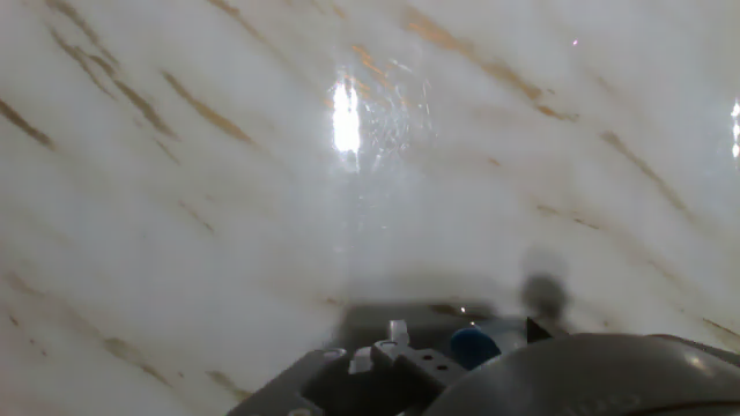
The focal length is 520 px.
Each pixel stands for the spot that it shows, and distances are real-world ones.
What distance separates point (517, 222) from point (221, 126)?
0.200 metres

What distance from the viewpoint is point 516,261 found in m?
0.338

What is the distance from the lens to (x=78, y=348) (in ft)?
1.091

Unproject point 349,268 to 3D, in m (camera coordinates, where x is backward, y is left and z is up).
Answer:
(-0.336, 0.018, -0.038)

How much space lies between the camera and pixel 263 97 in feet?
1.099

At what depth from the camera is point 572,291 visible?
33.9 centimetres

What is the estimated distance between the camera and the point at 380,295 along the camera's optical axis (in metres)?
0.336

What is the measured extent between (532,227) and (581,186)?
0.134 ft

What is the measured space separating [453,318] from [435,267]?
0.035m

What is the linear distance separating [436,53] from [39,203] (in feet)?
0.885

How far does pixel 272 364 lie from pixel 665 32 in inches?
13.05

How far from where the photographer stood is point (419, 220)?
0.337 meters

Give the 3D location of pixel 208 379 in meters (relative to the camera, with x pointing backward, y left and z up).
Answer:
(-0.334, 0.107, -0.108)

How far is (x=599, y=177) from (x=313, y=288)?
0.198 metres

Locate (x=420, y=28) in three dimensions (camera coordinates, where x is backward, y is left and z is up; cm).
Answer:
(-33.7, -2.8, 11.7)

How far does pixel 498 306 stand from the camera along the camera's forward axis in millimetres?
338

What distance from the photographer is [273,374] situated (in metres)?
0.335

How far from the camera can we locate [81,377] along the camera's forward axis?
13.10 inches
